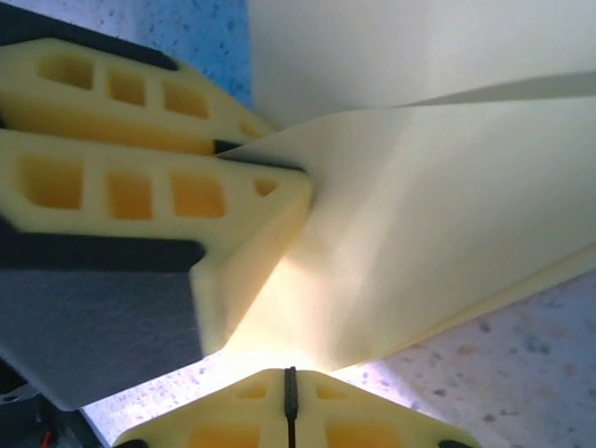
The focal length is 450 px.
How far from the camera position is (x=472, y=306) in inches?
3.19

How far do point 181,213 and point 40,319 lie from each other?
1.16 inches

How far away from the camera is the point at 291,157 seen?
0.312 ft

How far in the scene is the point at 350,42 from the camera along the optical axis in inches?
3.46

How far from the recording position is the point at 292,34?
0.098m

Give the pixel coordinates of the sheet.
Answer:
[455,202]

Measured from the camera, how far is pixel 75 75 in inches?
3.42

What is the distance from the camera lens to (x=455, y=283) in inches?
3.25

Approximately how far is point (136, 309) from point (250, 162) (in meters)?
0.039

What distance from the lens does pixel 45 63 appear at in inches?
3.19

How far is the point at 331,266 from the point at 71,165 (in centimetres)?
5.8

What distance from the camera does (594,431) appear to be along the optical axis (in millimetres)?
71

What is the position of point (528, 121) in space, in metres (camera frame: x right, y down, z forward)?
(0.035, -0.016, 0.069)

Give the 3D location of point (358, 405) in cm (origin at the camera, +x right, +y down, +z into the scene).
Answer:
(1.0, 2.9, 7.2)

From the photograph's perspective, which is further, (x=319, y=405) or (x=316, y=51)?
(x=316, y=51)

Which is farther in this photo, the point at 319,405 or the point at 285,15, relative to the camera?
the point at 285,15

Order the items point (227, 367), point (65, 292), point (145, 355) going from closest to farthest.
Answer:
point (65, 292), point (145, 355), point (227, 367)
